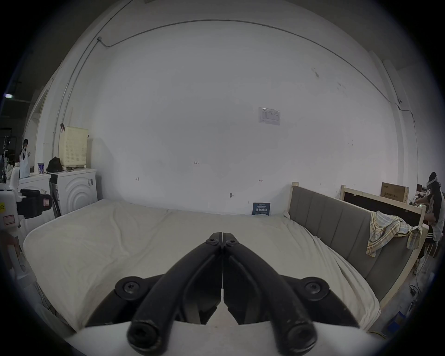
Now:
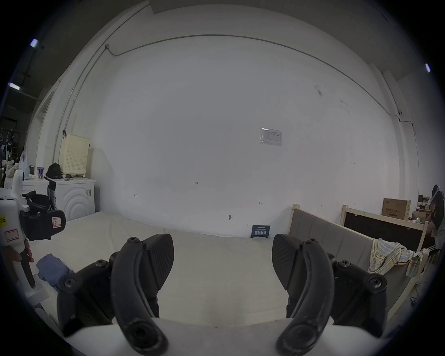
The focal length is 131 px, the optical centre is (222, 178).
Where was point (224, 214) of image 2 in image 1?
[225, 192]
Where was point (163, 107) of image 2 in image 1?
[161, 91]
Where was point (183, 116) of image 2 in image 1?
[181, 98]
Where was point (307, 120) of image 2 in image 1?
[304, 100]
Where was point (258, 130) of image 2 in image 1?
[256, 110]
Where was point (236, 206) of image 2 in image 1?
[236, 184]
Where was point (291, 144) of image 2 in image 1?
[289, 123]
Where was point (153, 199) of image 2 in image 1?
[154, 182]
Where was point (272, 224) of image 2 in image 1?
[273, 201]
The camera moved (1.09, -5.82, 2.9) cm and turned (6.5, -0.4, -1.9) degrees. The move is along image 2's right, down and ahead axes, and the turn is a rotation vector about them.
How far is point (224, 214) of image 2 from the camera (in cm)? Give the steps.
Same point in image 1: (225, 192)
Lens distortion: small
Without the rotation = (225, 192) rotated by (-6.5, 0.4, 1.9) degrees = (225, 207)
Shift in y = 207 - 214 = -7 px, too small to triangulate
Depth ≈ 117.1 cm
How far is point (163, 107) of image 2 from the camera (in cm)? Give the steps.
Same point in image 1: (161, 91)
Lens distortion: too large to triangulate
Depth ≈ 118.4 cm
